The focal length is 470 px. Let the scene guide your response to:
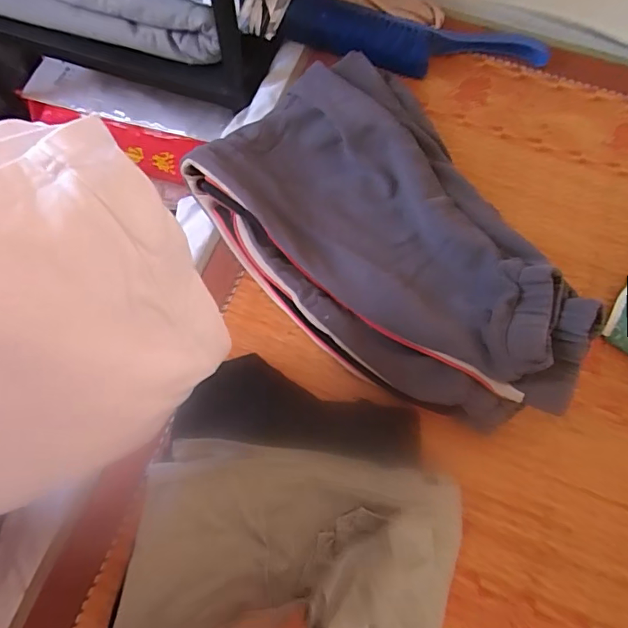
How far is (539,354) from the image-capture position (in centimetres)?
39.8

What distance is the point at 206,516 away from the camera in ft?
1.343

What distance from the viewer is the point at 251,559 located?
403 millimetres

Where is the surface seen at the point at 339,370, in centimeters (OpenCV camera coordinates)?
(2.6, 5.8, 48.8)

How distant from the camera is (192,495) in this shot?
16.22 inches

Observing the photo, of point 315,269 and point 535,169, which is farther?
point 535,169

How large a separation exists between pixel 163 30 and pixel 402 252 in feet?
1.393

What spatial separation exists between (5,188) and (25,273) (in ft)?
0.156

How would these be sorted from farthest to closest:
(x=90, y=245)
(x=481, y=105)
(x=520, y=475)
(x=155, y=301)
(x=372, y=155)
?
(x=481, y=105)
(x=372, y=155)
(x=520, y=475)
(x=155, y=301)
(x=90, y=245)

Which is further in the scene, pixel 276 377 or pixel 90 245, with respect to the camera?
pixel 276 377

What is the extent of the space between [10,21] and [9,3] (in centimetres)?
2.3

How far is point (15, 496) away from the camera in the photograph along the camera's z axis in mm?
328

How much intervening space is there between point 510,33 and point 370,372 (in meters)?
0.476

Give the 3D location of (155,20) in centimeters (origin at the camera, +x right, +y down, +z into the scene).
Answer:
(-20.1, -37.1, 59.8)

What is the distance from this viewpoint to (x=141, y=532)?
1.320 feet

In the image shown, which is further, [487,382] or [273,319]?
[273,319]

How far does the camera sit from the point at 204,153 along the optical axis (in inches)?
19.45

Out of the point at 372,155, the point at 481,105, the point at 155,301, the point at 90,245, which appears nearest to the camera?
the point at 90,245

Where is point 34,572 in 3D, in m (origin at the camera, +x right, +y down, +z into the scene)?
(-0.248, 0.230, 0.421)

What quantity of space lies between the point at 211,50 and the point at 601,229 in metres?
0.522

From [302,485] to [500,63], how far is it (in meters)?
0.569

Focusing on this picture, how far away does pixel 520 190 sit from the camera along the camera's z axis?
0.566 m

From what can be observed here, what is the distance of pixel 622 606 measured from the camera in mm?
418
